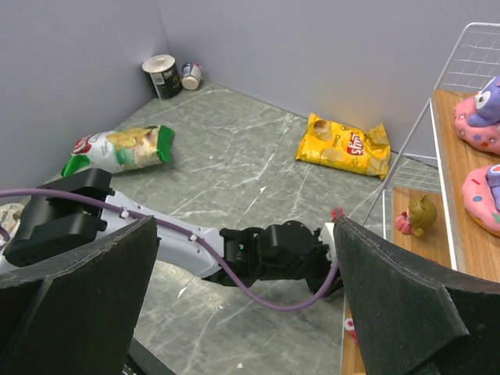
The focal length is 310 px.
| claw tip to the strawberry-topped pink cake toy at 476,113 distance | 9.1 inches. |
| the donut at 481,183 left/right of gripper | Right. |
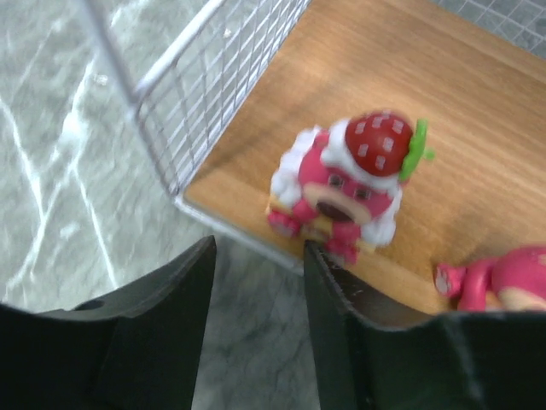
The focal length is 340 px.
| claw tip to the strawberry-topped pink cake toy at 338,183 distance | 2.1 inches. |
| the small toy at 514,277 left/right of gripper | Right. |
